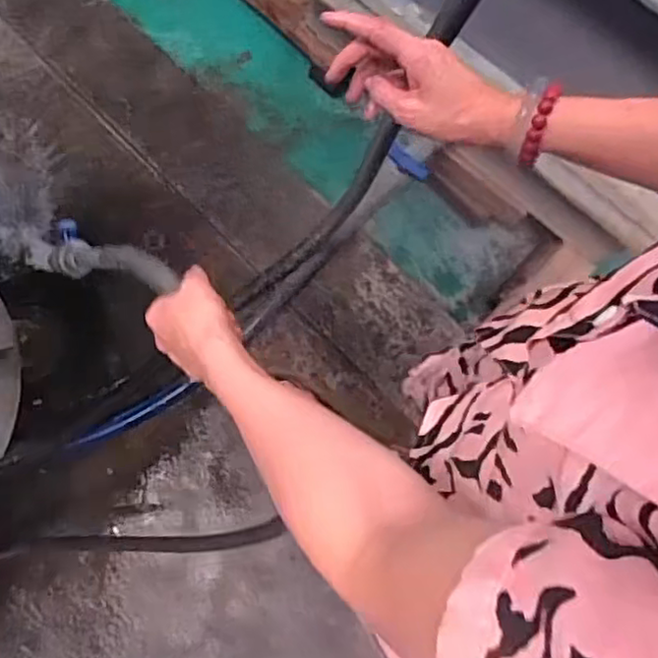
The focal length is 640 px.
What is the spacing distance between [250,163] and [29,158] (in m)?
0.48

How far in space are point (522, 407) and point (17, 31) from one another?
147.6 cm

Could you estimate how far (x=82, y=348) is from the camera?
4.054 ft

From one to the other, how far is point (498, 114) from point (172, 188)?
966 millimetres

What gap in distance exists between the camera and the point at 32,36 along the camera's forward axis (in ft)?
4.15

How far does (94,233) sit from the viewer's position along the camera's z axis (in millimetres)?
1256

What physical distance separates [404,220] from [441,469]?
1122 mm

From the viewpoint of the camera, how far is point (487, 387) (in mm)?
496

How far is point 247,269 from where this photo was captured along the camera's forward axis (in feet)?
4.24

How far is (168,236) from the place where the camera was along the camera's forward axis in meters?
1.28

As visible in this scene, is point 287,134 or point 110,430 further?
point 287,134

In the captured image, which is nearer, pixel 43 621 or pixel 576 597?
pixel 576 597

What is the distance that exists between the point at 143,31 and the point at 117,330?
2.432 ft

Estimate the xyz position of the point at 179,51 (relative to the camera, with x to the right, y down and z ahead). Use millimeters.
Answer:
(-375, -692, 1462)

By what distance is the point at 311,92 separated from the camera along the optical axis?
153.8 cm

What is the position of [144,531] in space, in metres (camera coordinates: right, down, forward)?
(-0.365, 0.378, 1.227)

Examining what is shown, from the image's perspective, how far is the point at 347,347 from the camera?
1.34 m

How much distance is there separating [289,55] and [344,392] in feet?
2.80

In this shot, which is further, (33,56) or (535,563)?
(33,56)

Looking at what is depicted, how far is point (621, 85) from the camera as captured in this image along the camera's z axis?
1015 mm

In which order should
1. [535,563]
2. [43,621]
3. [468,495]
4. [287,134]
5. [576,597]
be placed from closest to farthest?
1. [576,597]
2. [535,563]
3. [468,495]
4. [43,621]
5. [287,134]

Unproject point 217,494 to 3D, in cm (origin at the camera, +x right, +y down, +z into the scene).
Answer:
(-22.8, 30.8, 125.5)

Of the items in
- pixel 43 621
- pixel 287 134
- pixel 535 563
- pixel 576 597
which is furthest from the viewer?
pixel 287 134
